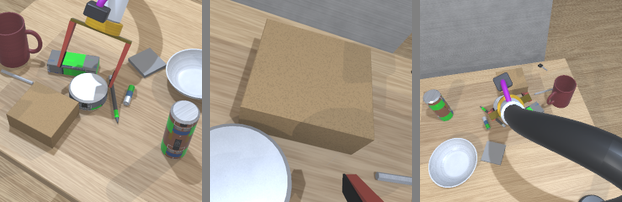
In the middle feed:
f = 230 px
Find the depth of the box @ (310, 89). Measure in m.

~0.199 m

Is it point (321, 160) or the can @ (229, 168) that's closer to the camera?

the can @ (229, 168)

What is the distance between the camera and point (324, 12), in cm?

~62.7 cm

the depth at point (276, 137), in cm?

~21.4 cm

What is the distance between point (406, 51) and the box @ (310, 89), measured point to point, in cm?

~179.8 cm

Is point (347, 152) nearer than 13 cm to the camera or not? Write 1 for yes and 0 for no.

0

